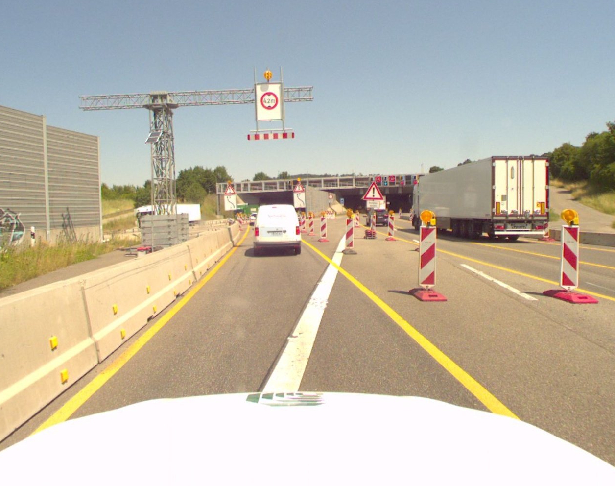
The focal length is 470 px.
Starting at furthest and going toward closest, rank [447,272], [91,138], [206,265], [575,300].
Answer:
1. [91,138]
2. [206,265]
3. [447,272]
4. [575,300]

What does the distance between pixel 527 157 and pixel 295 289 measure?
16.5m

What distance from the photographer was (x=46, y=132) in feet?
66.6

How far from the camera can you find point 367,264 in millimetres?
13816

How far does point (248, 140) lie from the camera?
2002 cm

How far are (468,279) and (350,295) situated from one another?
3.35 meters

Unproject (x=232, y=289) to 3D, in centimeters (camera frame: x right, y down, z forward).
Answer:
(-159, 94, 981)

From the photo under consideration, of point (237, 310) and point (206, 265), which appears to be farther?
point (206, 265)

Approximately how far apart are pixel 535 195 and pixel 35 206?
22063 millimetres

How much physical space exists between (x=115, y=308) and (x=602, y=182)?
90.3 m

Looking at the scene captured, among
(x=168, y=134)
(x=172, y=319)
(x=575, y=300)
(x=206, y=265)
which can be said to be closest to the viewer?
(x=172, y=319)

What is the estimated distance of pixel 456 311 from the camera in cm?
745

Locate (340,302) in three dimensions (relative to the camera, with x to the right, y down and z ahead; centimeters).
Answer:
(51, 97, 816)

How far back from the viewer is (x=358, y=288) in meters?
9.46

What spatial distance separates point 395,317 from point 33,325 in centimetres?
474

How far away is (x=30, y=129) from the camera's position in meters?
19.2

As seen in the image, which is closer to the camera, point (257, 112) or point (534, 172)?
point (257, 112)

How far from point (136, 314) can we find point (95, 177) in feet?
65.3

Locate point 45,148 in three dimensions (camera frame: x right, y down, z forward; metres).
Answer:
(-11.78, -4.15, 20.30)

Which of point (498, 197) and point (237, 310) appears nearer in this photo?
point (237, 310)

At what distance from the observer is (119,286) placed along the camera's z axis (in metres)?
6.01

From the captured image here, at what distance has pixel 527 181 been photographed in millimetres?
21833

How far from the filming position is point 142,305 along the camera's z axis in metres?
6.70
